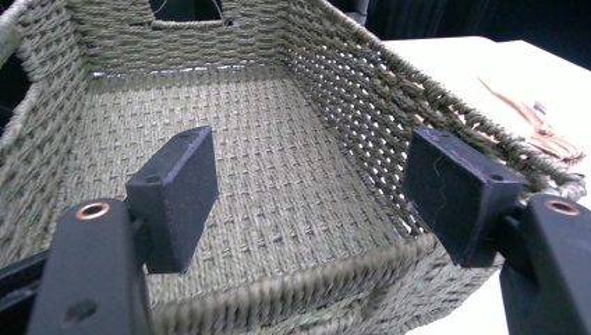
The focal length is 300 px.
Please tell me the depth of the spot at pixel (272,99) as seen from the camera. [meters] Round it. Approx. 0.37 m.
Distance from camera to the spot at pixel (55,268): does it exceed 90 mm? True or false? False.
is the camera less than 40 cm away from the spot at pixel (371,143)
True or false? True.
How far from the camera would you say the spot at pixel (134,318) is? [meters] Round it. Approx. 0.05 m.
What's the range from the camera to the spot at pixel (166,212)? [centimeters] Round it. Approx. 7 cm.
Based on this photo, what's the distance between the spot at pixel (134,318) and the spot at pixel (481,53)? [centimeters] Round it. Approx. 71 cm.
